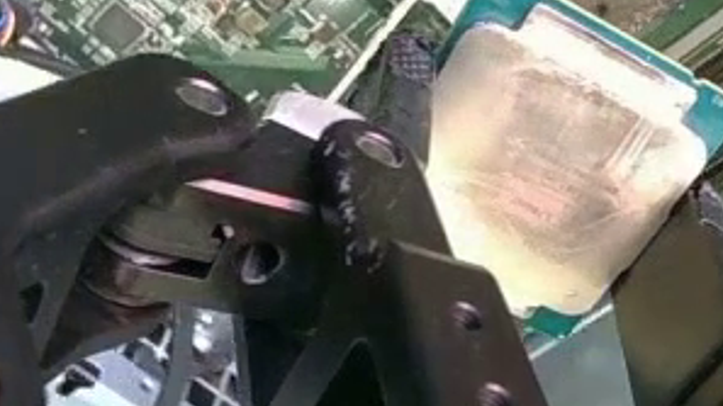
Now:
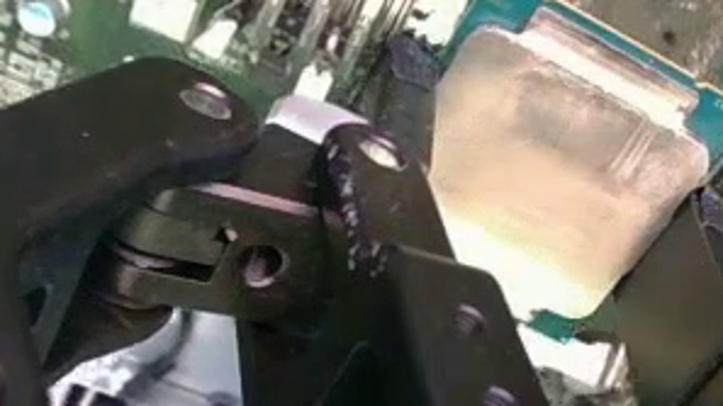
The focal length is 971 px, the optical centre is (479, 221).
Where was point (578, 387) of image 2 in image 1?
hidden
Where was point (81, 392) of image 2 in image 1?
out of view
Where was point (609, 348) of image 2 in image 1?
hidden
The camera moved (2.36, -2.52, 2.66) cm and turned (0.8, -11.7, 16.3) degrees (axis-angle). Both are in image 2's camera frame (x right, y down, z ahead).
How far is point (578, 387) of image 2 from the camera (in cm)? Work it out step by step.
Same point in image 1: hidden, so can't triangulate
Estimated depth ~ 28.5 cm
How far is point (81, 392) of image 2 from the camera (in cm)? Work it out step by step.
Same point in image 1: out of view, so can't triangulate
Estimated depth ~ 30.1 cm
